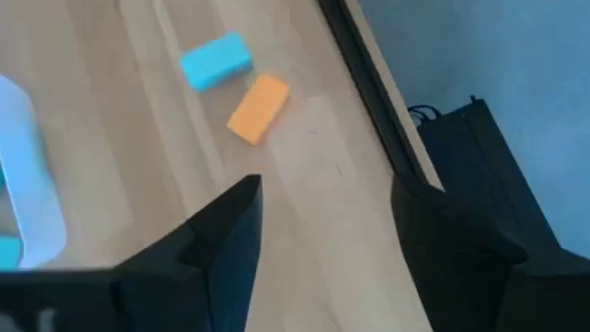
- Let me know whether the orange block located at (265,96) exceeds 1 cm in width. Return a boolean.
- True
